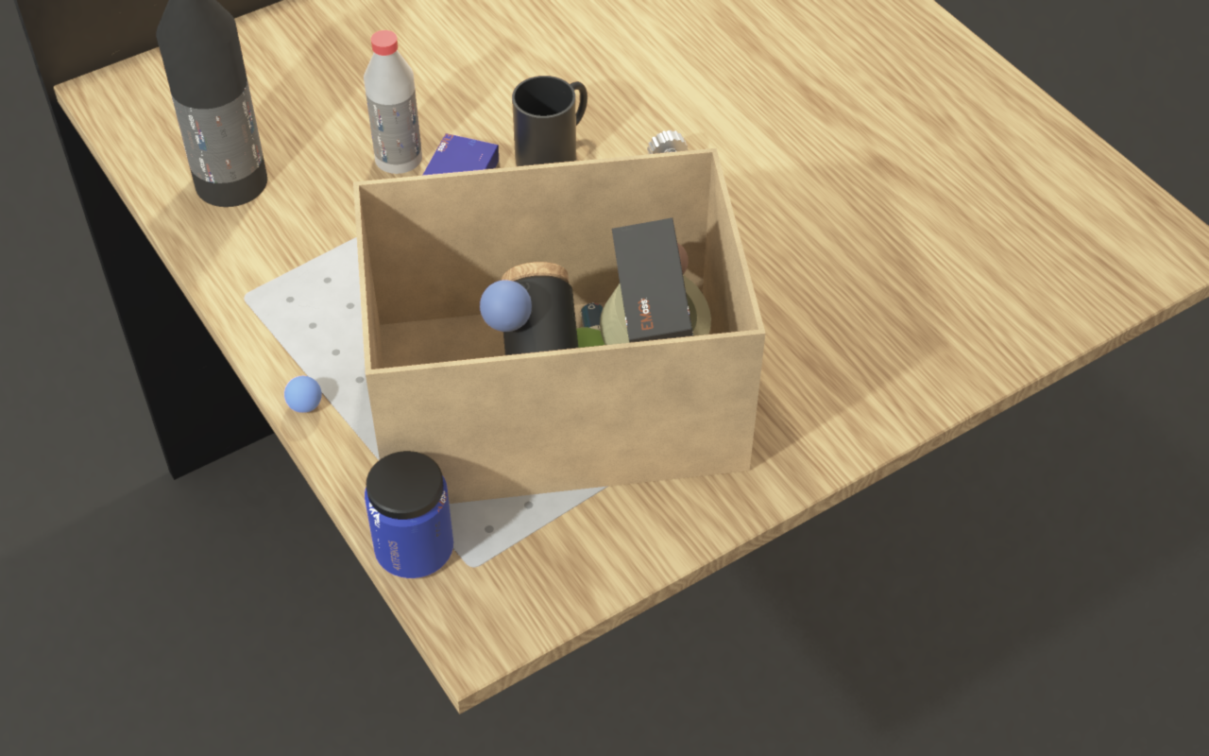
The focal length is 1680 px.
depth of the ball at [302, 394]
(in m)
1.79 meters

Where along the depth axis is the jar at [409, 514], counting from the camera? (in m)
1.60 meters

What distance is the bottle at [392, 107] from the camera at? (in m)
1.98 meters

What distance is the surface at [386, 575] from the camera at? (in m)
1.69 meters

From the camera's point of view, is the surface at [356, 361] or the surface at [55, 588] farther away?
The surface at [55, 588]

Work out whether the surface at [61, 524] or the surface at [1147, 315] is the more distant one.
The surface at [61, 524]

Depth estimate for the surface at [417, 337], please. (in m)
1.89 meters

